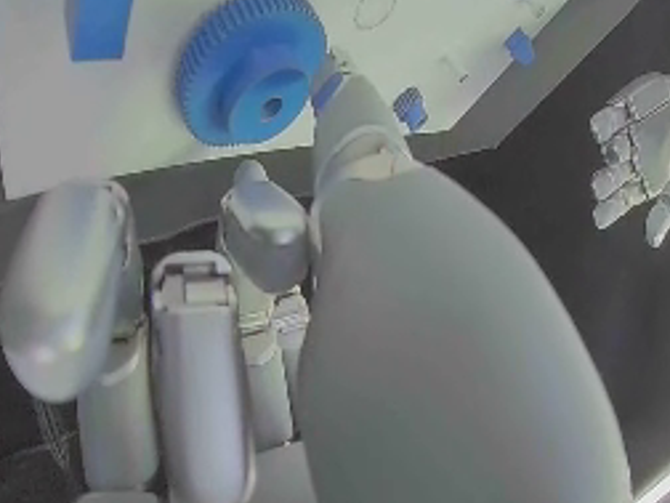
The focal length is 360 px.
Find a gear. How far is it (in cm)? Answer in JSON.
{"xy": [248, 65], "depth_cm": 11.5}
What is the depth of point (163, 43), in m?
0.104
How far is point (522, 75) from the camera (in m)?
0.420
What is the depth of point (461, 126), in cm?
42.2
